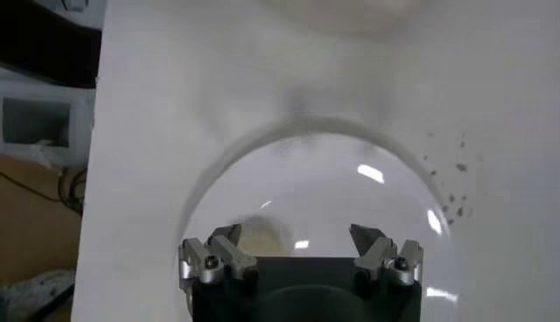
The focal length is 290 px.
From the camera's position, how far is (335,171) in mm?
338

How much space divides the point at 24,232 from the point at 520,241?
4.321 ft

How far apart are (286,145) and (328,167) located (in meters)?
0.057

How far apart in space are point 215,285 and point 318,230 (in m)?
0.212

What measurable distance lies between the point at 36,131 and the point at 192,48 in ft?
2.442

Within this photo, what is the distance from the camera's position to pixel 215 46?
13.32 inches

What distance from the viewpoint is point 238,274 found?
5.80 inches

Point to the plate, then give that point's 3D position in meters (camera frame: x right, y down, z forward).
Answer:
(332, 184), at (0.059, 0.026, 0.340)

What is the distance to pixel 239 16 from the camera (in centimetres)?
34.3

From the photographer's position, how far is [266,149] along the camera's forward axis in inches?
12.50

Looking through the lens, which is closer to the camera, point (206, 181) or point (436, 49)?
point (206, 181)

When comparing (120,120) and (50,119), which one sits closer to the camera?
(120,120)

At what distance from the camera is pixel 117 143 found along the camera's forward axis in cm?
32.1

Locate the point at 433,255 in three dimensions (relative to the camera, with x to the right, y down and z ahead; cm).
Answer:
(18.2, 11.2, 34.4)

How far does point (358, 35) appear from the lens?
357mm

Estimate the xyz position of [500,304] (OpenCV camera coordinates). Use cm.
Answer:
(27.8, 18.2, 36.3)

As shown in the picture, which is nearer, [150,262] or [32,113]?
[150,262]

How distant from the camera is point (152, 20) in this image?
13.07 inches
